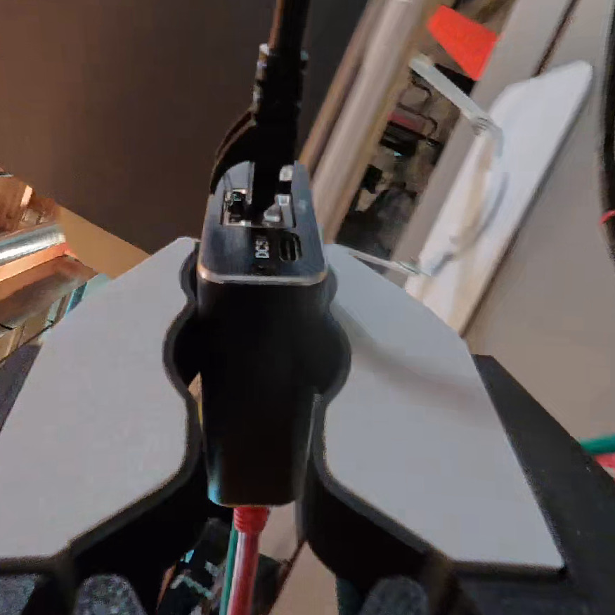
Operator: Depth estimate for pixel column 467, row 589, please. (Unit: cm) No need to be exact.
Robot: 6 centimetres
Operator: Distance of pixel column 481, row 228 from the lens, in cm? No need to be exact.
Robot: 45 centimetres
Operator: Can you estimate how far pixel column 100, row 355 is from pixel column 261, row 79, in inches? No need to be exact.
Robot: 2 inches
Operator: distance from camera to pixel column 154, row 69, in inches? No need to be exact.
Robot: 17 inches
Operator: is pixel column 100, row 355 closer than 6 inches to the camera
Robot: yes
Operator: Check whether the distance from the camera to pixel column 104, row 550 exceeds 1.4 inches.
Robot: yes
